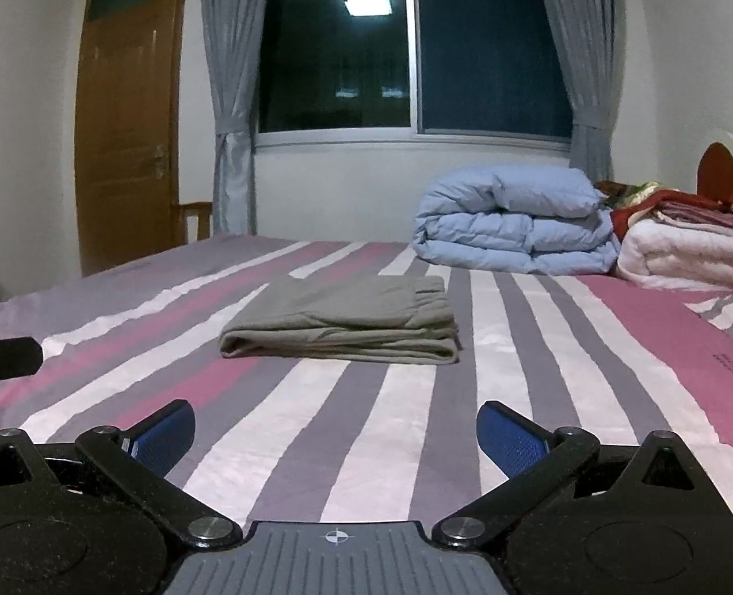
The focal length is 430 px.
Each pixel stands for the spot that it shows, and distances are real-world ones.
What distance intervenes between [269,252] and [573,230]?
35.09 inches

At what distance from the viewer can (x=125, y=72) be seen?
2086 millimetres

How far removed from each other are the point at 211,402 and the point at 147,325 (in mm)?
226

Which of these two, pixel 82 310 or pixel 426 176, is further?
pixel 426 176

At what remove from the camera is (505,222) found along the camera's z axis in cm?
109.0

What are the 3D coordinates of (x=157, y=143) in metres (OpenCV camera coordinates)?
(-1.177, -0.889, 2.134)

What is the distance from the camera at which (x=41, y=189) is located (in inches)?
77.03

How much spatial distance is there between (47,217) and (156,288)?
2.05 meters

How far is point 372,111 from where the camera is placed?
79.99 inches

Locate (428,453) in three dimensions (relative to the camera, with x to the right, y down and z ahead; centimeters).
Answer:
(4.2, 10.4, 27.2)

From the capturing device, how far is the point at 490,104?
1.92 metres

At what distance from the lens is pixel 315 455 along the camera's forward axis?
26.5 cm

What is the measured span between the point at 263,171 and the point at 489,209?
1.40m

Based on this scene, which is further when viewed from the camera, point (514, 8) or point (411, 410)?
point (514, 8)

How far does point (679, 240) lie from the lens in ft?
2.91

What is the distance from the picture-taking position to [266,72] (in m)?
2.09

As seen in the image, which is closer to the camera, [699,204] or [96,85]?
[699,204]

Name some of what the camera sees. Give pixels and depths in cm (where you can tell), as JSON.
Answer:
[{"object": "wooden door", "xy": [127, 127], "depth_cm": 214.7}, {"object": "curtained window", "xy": [412, 52]}]
